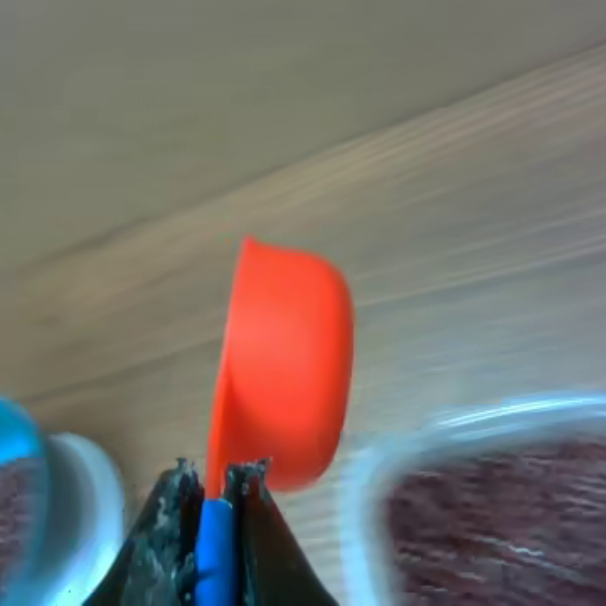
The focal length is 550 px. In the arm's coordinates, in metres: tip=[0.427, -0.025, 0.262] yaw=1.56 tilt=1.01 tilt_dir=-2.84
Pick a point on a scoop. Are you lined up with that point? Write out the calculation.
Scoop: at (281, 364)
Where the gripper would land if it went straight down: (428, 568)
Offset right in the image ≈ 0.008 m, after correcting for the viewing angle (in raw pixels, the point is left of the landing spot)
Offset up in the image ≈ 0.028 m
Image right, in the arm's axes = (cos(yaw), sin(yaw)) = (cos(1.56), sin(1.56)) = (0.011, 1.000)
Image up, in the arm's axes = (-sin(yaw), cos(yaw)) = (-1.000, 0.011)
Move = offset right × image right + offset up × image up = 0.008 × (0.011, 1.000) + 0.028 × (-1.000, 0.011) = (-0.028, 0.008) m
New position = tip + move = (0.427, -0.025) + (-0.028, 0.008) = (0.399, -0.017) m
Distance to move = √((-0.028)² + 0.008²) = 0.029 m
Lined up (within 0.02 m)? 0.029 ≥ 0.02, so no
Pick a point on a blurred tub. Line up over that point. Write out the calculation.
Blurred tub: at (502, 419)
Where the gripper would land if it went straight down: (428, 568)
Offset right in the image ≈ 0.049 m
Offset up in the image ≈ 0.062 m
Image right, in the arm's axes = (cos(yaw), sin(yaw)) = (cos(1.56), sin(1.56)) = (0.011, 1.000)
Image up, in the arm's axes = (-sin(yaw), cos(yaw)) = (-1.000, 0.011)
Move = offset right × image right + offset up × image up = 0.049 × (0.011, 1.000) + 0.062 × (-1.000, 0.011) = (-0.061, 0.050) m
New position = tip + move = (0.427, -0.025) + (-0.061, 0.050) = (0.366, 0.025) m
Distance to move = √((-0.061)² + 0.050²) = 0.079 m
Lined up to begin with (within 0.02 m)? 0.079 ≥ 0.02, so no
